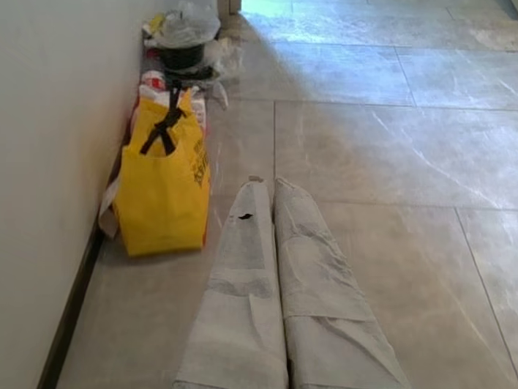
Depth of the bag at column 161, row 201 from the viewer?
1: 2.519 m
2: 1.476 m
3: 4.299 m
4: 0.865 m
4
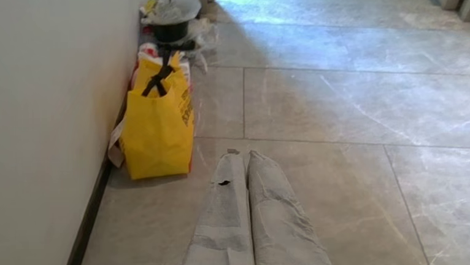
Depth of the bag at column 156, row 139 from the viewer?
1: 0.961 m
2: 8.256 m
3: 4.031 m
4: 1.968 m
1
